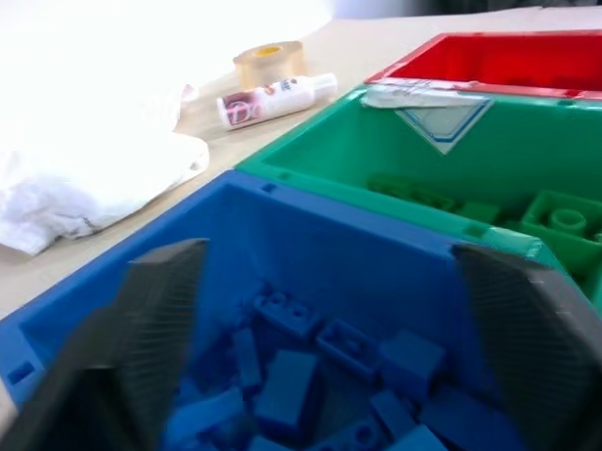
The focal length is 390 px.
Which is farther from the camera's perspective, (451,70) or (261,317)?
(451,70)

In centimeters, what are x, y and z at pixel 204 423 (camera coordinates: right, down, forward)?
(-4.1, 8.3, 15.9)

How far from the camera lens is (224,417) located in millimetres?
163

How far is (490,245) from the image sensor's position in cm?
12.2

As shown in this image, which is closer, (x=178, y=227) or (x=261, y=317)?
(x=178, y=227)

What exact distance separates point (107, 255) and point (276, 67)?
1.411 ft

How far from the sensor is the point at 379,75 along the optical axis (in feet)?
0.912

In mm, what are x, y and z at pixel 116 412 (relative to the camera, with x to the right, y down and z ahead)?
(-29, 30, 60)

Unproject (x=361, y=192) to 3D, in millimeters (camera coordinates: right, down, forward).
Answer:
(26, -14, 165)

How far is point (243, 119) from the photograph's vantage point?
44.2cm

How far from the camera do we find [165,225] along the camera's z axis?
0.570ft

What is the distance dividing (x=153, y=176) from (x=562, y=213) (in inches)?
11.83

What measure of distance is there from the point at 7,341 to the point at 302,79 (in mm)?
389

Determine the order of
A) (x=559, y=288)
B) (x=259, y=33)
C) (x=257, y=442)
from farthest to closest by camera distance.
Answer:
(x=259, y=33) → (x=257, y=442) → (x=559, y=288)

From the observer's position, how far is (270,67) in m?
0.530

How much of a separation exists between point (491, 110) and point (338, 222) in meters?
0.126

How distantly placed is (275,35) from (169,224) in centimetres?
61.8

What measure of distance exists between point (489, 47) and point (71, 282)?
331 millimetres

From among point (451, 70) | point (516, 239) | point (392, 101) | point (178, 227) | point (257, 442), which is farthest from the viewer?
point (451, 70)

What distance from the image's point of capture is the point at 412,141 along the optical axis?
0.820ft

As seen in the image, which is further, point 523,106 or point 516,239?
point 523,106

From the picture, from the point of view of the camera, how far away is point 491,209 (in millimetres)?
228

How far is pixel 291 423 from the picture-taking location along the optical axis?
0.488 feet
